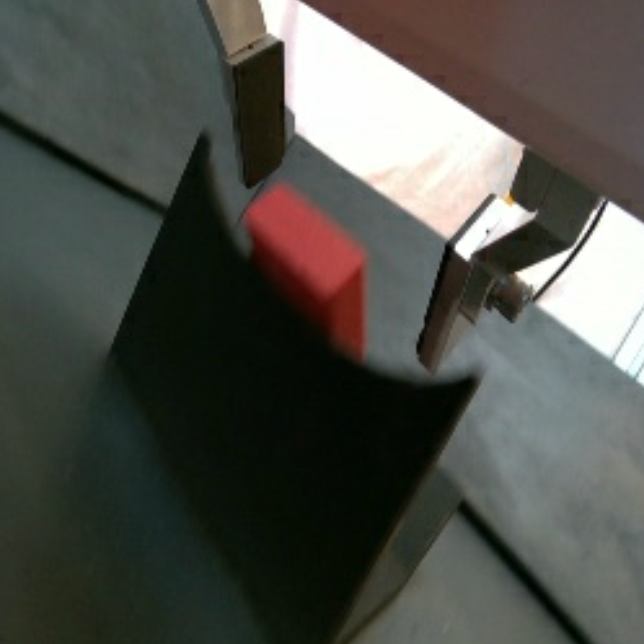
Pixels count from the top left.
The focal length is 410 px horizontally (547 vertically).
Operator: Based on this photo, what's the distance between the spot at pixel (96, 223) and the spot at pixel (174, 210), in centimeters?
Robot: 13.9 centimeters or so.
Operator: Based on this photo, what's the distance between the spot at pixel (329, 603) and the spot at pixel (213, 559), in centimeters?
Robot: 3.5 centimeters or so.
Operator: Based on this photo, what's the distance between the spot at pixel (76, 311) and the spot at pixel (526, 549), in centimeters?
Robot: 29.4 centimeters or so.
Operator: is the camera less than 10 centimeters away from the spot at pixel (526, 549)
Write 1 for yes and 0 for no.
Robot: 0
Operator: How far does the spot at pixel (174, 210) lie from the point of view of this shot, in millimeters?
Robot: Around 153 millimeters.
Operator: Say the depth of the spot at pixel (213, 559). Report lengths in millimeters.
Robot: The depth is 115 millimeters.
